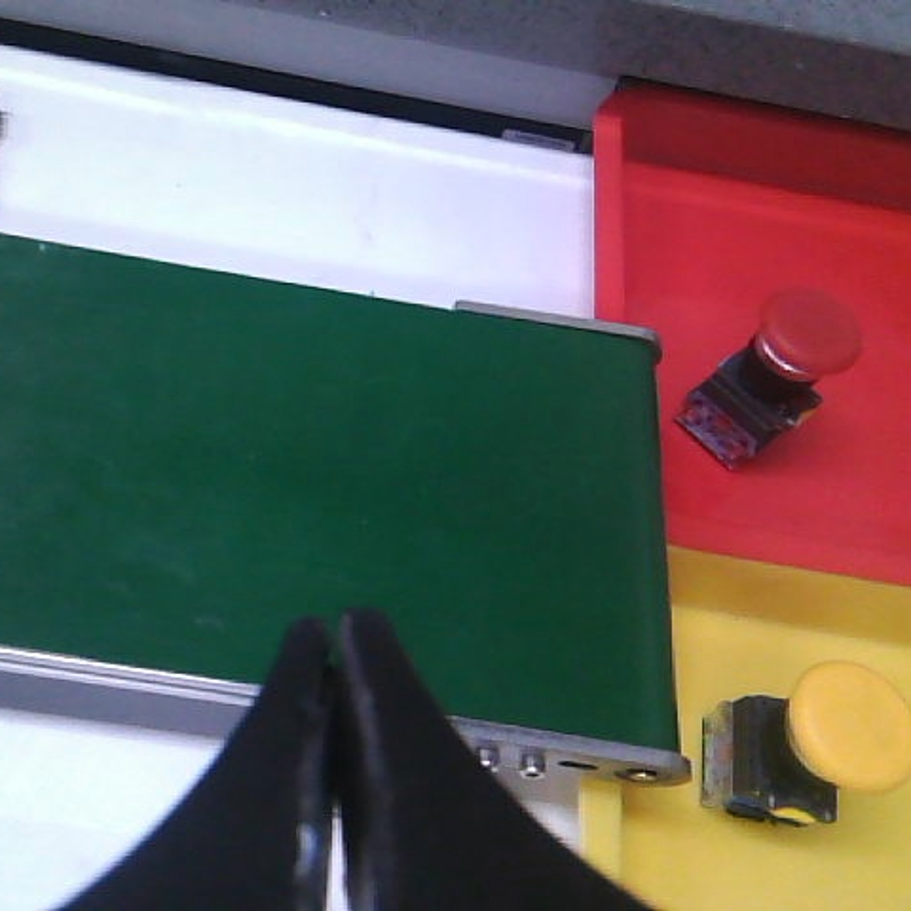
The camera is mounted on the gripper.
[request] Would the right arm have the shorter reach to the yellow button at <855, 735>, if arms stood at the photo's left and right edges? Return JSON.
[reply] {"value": "yes"}
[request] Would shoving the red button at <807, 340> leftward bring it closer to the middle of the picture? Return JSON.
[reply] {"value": "yes"}
